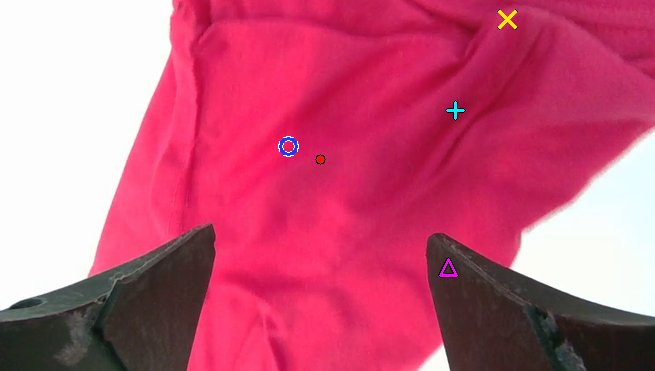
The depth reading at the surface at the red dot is 8.4 inches.
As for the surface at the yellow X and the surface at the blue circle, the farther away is the surface at the blue circle.
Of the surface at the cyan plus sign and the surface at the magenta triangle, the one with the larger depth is the surface at the cyan plus sign.
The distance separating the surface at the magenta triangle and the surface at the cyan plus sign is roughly 3.9 inches.
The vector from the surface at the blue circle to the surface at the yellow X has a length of 5.0 inches.
